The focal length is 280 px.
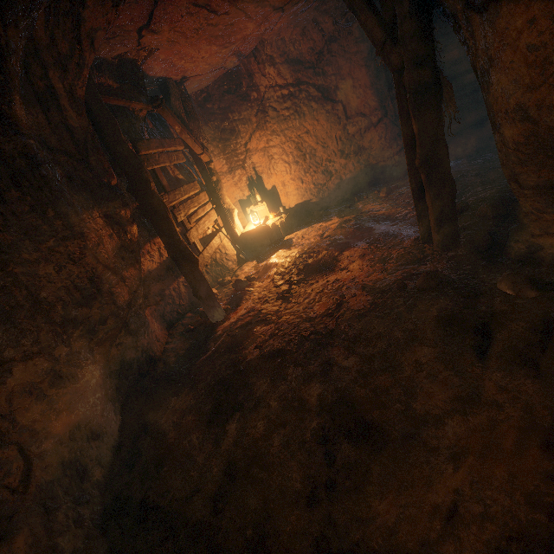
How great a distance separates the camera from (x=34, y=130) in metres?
3.34

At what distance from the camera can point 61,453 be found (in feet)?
9.13

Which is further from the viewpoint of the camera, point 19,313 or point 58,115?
point 58,115

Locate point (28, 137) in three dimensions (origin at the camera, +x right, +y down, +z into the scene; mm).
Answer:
(-2760, -1551, 3072)

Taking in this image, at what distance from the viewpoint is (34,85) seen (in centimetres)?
325

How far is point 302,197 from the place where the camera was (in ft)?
28.7

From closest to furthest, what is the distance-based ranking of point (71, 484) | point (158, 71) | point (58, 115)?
point (71, 484)
point (58, 115)
point (158, 71)

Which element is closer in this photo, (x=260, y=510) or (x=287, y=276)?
(x=260, y=510)

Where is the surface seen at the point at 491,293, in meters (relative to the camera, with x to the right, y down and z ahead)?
(2.46, 0.18, 3.18)

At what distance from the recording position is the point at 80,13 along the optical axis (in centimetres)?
309

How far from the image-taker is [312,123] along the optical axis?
26.3 ft

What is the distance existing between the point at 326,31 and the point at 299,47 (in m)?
0.72

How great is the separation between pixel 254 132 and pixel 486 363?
822 cm

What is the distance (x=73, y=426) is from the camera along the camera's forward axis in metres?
3.04

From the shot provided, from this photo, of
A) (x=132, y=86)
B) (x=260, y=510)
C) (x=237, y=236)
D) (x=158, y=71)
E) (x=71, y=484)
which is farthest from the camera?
(x=237, y=236)

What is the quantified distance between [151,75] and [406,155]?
5.45 metres

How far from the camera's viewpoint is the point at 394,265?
4.60m

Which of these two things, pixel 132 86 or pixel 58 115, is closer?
pixel 58 115

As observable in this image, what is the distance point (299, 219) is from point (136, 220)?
497 centimetres

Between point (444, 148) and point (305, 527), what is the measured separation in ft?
14.4

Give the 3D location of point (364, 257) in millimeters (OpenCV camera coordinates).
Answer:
(1642, -364, 5176)

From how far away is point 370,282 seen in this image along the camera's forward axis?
14.3ft

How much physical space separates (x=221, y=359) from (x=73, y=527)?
2.10 metres
